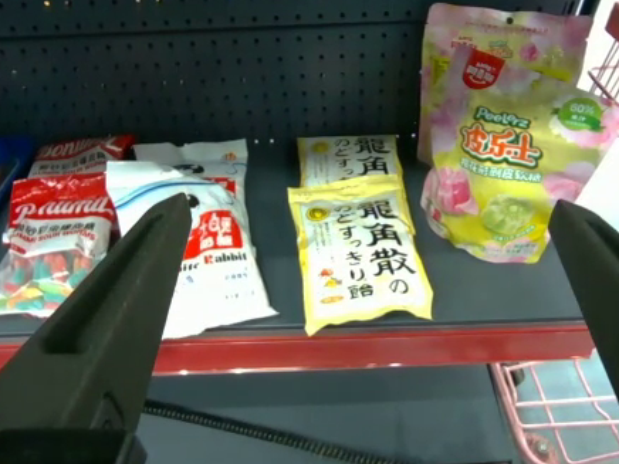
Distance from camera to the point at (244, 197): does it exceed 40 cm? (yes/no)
yes

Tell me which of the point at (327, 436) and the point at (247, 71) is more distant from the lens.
the point at (327, 436)

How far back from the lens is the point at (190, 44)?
around 52.1 cm

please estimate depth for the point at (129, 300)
around 9.2 cm

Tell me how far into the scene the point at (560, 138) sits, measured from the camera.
around 37.6 cm

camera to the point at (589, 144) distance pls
around 36.6 cm

